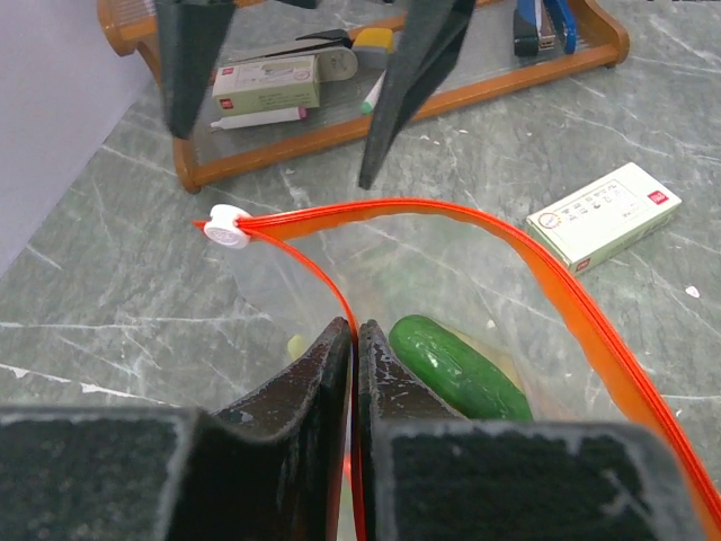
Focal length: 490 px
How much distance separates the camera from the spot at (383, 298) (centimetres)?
41.2 centimetres, roughly.

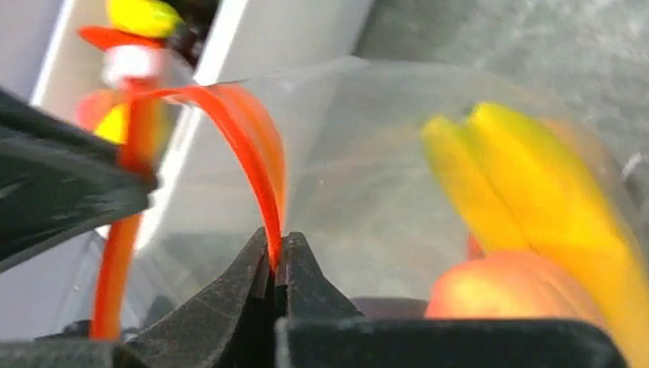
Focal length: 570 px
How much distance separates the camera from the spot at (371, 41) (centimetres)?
47.4 centimetres, roughly.

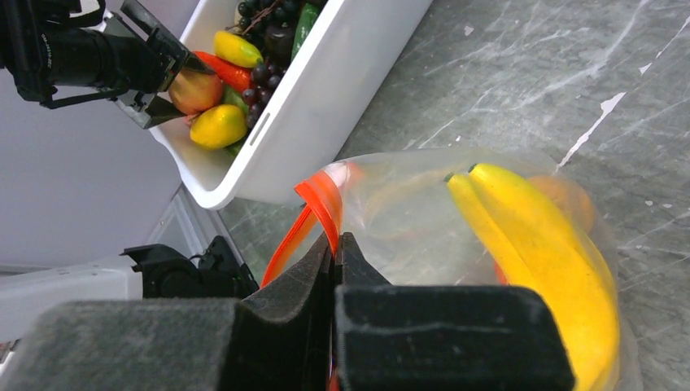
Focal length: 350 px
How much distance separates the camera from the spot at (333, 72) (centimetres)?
37.8 centimetres, roughly.

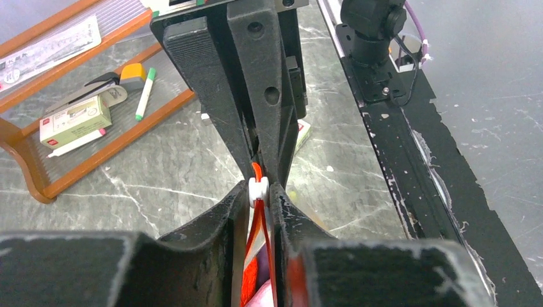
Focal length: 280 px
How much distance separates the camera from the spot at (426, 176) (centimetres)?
39.3 centimetres, roughly.

